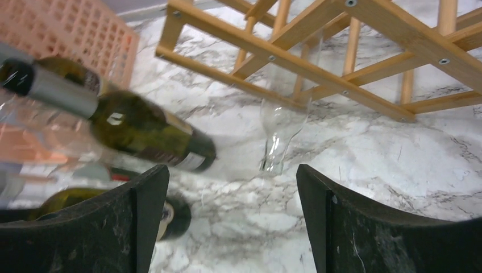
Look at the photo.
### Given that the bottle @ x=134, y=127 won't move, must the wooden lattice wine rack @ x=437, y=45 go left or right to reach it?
left

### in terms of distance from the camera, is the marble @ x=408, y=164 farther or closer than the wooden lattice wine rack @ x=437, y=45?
farther

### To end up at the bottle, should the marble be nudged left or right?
left

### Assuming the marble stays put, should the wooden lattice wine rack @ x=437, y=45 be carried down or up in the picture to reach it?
down

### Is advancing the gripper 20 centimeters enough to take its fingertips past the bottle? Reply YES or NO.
YES

